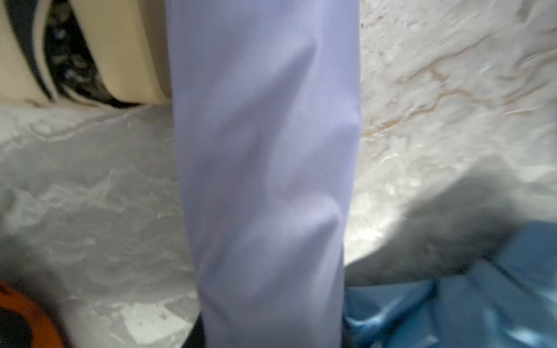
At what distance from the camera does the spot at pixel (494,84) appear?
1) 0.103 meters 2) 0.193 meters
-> 1)
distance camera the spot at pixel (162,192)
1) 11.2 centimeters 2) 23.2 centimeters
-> 1)
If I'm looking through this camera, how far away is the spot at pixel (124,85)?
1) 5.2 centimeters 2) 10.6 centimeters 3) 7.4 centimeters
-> 3)
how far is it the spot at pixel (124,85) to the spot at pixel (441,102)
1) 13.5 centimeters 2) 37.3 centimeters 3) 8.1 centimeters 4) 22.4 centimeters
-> 1)
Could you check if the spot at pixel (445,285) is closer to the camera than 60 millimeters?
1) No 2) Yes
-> 1)
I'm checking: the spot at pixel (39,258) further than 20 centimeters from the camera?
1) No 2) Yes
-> 1)
